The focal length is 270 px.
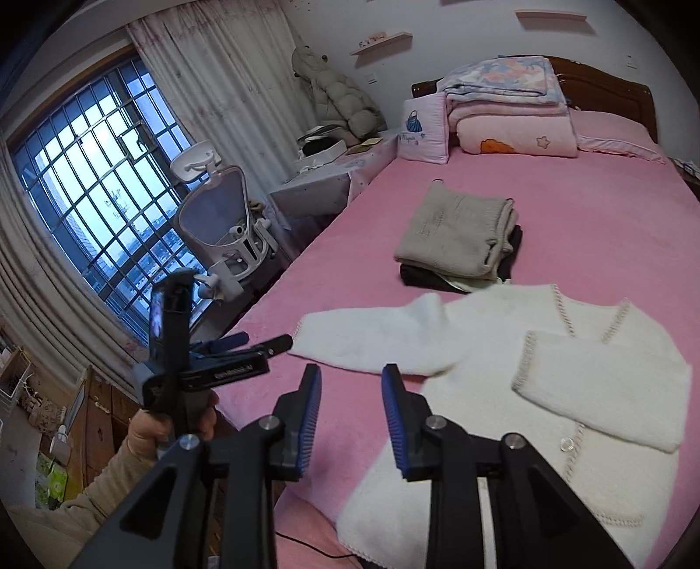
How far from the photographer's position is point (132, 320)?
4.643 feet

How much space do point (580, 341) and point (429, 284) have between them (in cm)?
37.1

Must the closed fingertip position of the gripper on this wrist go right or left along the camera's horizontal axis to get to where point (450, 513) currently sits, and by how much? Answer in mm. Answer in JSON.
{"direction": "right", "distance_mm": 23}

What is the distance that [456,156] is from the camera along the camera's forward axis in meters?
1.199

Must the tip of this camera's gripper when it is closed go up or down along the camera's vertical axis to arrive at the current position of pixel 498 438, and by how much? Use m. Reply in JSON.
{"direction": "down", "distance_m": 0.168}

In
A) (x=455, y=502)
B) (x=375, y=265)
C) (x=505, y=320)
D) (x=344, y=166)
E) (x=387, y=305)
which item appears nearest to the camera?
(x=455, y=502)

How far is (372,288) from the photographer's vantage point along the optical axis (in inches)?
28.39

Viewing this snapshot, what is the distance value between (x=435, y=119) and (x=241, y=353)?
54.09 inches

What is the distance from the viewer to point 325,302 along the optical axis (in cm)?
76.5

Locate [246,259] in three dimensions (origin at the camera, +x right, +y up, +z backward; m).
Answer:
(-0.552, 0.222, -1.340)

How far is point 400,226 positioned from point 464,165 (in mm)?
571

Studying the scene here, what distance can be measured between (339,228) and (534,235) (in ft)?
2.414

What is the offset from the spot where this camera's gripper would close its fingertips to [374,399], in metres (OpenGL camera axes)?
(0.043, -0.146, -0.345)

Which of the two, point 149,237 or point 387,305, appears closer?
point 387,305

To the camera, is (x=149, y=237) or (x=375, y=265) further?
(x=149, y=237)

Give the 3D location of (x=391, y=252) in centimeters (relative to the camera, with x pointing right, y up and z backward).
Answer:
(12.4, 14.8, -80.8)

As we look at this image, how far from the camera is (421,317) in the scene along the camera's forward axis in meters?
0.529

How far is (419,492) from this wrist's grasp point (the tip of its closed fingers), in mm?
312

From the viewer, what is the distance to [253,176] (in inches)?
65.18

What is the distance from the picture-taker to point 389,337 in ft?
1.801

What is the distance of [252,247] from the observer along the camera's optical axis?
1345 mm

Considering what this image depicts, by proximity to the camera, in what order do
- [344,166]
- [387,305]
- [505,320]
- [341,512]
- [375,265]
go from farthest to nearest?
1. [344,166]
2. [375,265]
3. [387,305]
4. [505,320]
5. [341,512]

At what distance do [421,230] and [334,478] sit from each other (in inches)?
22.86

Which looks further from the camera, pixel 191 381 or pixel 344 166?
pixel 344 166

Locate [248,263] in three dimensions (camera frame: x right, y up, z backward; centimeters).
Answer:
(-54.6, 20.2, -135.4)

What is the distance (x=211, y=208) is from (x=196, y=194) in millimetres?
150

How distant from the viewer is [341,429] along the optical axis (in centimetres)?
45.1
